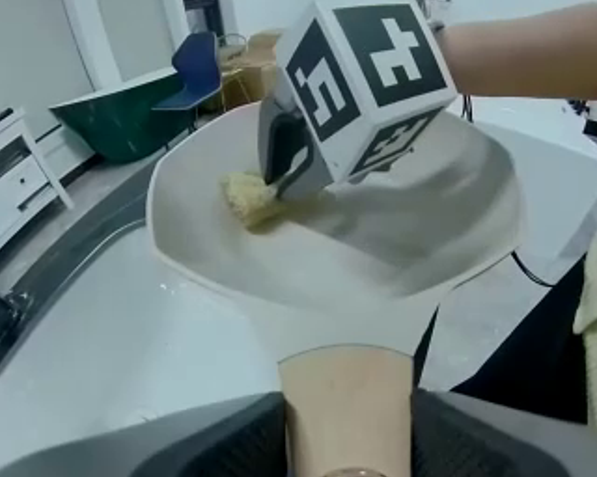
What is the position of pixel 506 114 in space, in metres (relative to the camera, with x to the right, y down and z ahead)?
(0.816, -0.521, 0.904)

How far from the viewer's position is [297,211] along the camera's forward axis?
1.011 ft

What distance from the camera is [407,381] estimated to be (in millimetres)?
89

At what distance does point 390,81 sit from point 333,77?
0.088ft

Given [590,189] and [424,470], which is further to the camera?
[590,189]

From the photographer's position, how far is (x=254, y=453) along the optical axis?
0.067 meters

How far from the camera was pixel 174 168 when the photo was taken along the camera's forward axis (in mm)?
250

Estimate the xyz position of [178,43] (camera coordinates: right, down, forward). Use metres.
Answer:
(-1.376, -2.145, 2.745)

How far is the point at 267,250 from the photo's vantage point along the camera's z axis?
0.904 ft

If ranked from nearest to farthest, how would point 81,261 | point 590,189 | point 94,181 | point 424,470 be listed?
point 424,470, point 81,261, point 590,189, point 94,181

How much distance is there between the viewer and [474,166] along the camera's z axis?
0.751 feet

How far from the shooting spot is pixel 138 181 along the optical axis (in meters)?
0.422

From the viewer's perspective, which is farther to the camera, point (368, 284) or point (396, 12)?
point (368, 284)

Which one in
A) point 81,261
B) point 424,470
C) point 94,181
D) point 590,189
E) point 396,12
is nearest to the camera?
point 424,470

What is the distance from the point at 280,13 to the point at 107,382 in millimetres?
4655

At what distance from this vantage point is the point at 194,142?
0.277 meters

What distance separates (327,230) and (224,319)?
13.4cm

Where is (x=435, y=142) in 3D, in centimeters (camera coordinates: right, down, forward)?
(14.4, -10.6, 27.2)

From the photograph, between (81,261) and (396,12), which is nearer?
(396,12)

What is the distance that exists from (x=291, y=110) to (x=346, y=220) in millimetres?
125

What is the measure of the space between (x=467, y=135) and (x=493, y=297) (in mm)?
1015

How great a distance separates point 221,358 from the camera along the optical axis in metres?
0.235

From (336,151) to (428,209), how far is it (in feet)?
0.507
